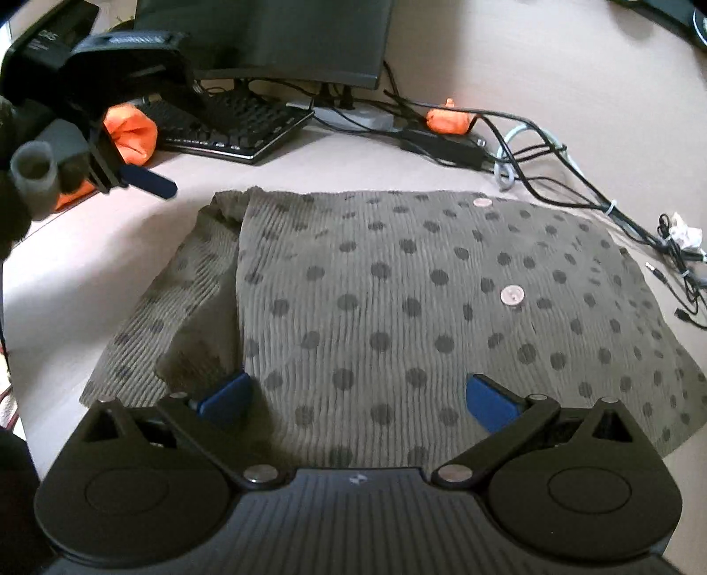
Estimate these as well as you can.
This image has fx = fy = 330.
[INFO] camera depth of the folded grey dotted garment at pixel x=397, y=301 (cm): 14.9
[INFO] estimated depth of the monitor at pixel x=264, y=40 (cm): 34.4
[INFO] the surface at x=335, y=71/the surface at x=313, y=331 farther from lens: surface at x=335, y=71
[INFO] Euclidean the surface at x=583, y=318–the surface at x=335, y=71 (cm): 36.5
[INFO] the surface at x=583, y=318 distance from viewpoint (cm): 14.8
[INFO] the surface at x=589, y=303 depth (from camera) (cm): 15.4
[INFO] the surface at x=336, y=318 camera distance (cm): 14.2
